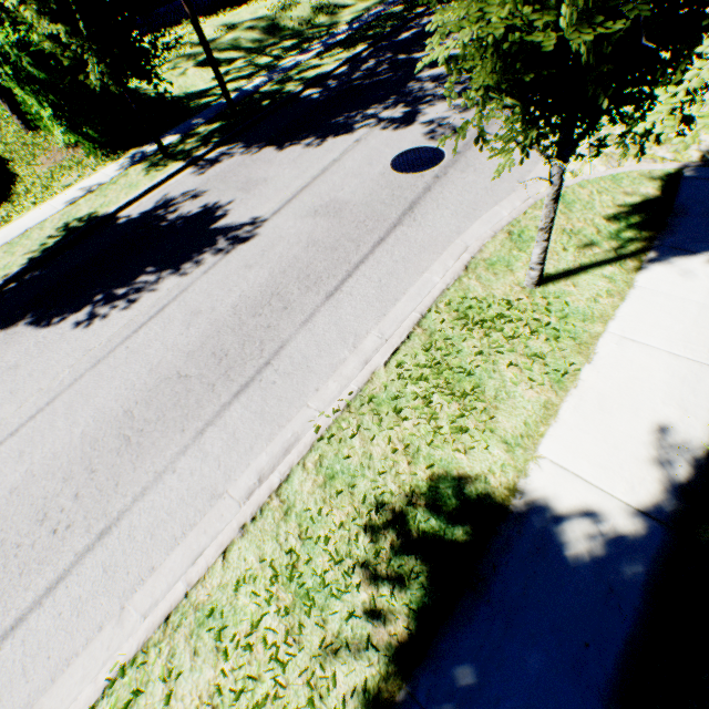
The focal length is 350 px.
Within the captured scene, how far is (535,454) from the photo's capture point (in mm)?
3449

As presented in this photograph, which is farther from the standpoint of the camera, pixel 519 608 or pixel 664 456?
pixel 664 456

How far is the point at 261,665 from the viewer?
2947mm

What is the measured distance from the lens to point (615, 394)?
11.9 ft

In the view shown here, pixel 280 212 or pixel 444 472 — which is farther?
pixel 280 212

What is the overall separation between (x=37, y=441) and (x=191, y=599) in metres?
3.68

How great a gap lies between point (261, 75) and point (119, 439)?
48.5ft

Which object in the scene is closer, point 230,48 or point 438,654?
point 438,654

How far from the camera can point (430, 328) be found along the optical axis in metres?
4.63

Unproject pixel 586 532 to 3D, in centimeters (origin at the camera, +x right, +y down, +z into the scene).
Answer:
(196, 150, 300)

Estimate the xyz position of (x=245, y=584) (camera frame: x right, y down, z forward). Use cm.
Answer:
(-103, 216, 333)

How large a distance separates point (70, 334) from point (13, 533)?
354 centimetres

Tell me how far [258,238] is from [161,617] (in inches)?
237

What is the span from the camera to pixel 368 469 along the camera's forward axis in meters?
3.72

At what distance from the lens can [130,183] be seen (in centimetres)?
1002

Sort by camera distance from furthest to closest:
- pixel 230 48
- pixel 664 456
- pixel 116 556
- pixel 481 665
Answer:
1. pixel 230 48
2. pixel 116 556
3. pixel 664 456
4. pixel 481 665

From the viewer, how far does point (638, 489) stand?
3.10 meters

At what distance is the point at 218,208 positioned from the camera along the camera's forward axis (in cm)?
814

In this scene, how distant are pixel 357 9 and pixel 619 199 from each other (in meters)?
19.1

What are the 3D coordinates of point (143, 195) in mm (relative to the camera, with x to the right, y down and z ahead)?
(-5665, -4267, 9516)

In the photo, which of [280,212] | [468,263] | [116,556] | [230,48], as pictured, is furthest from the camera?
[230,48]

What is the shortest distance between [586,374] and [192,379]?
16.6 feet

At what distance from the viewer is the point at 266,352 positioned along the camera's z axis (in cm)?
517
